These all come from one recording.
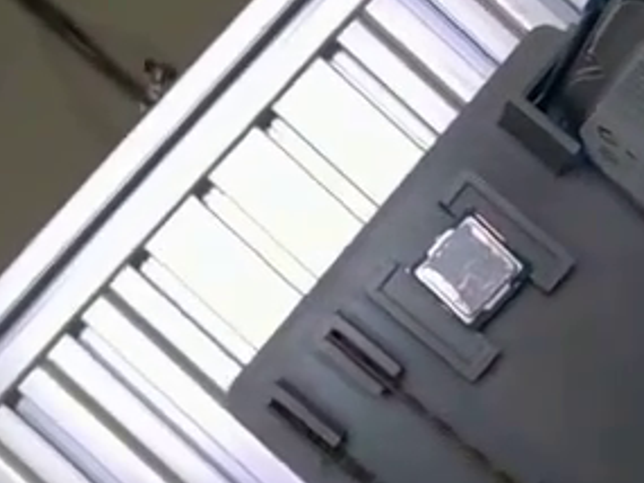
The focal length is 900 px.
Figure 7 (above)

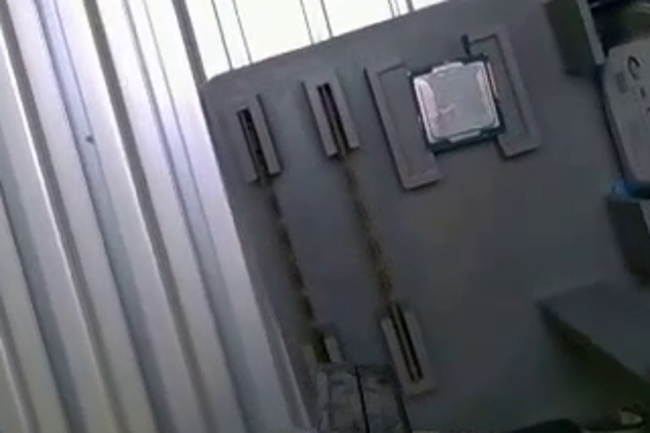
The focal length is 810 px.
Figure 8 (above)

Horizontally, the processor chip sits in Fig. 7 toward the right.
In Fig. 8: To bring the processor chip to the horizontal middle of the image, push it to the left.
